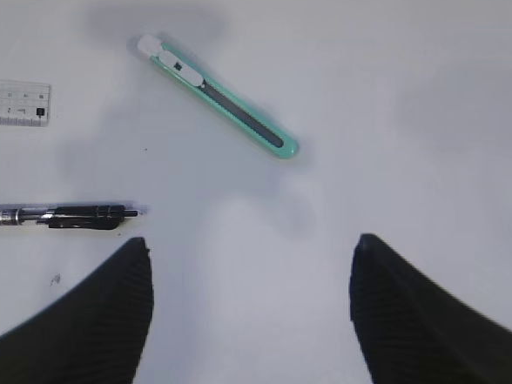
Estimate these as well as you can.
- distance, fingertips to the green utility knife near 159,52: 200mm
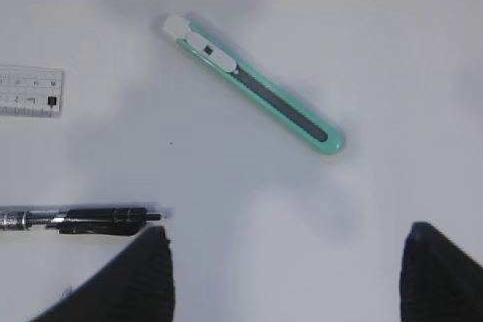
- distance, fingertips to the ruler: 251mm
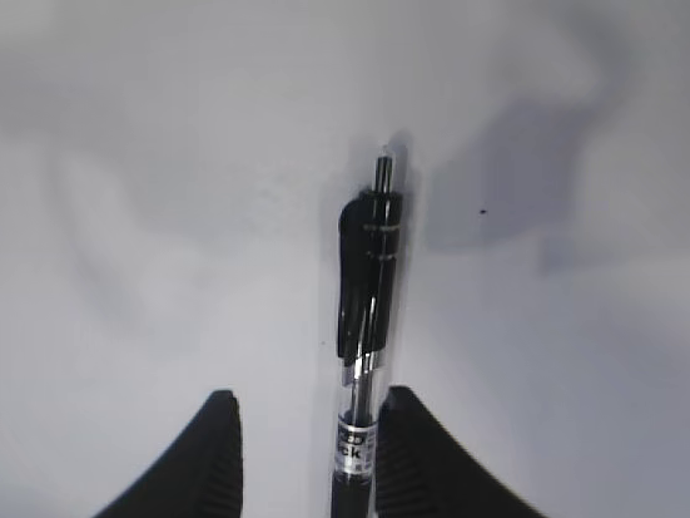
- distance, fingertips to the pen: 58mm
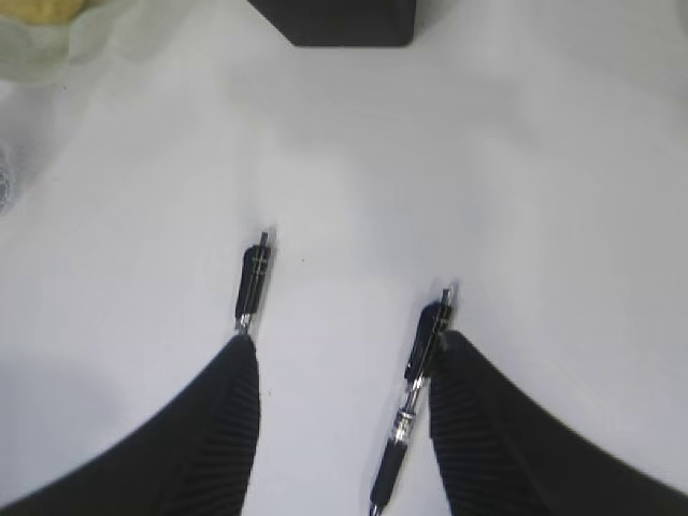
- distance, fingertips to the pen near 435,316: 180mm
